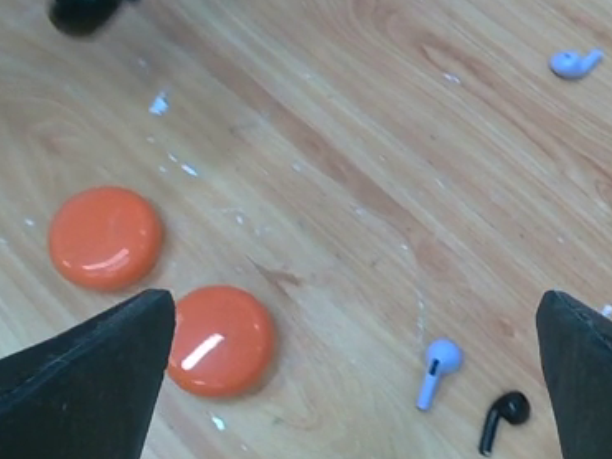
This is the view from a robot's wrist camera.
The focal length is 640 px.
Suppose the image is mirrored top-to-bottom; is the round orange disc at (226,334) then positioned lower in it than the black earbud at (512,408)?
yes

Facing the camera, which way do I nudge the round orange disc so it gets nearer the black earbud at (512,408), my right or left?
left

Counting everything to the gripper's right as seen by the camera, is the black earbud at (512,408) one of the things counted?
yes

